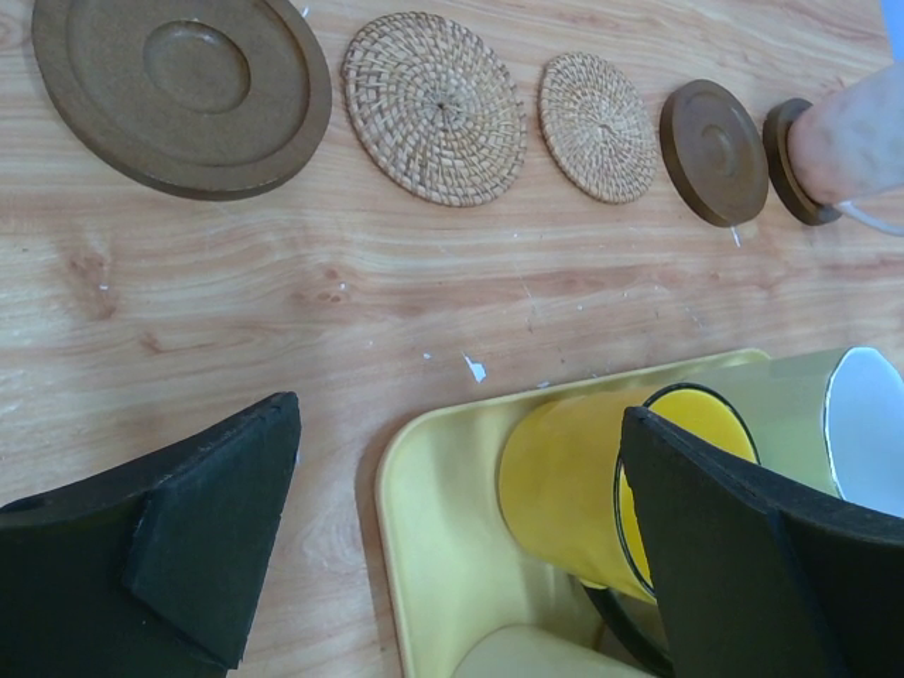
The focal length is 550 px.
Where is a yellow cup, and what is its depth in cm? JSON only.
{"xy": [567, 502], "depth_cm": 22.2}
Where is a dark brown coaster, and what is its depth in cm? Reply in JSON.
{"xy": [202, 98], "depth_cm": 22.5}
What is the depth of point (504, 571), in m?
0.264
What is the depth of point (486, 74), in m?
0.304
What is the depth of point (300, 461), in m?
0.228
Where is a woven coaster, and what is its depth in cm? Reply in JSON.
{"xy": [434, 105], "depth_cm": 28.4}
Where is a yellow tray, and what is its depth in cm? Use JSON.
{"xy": [462, 582], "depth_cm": 25.2}
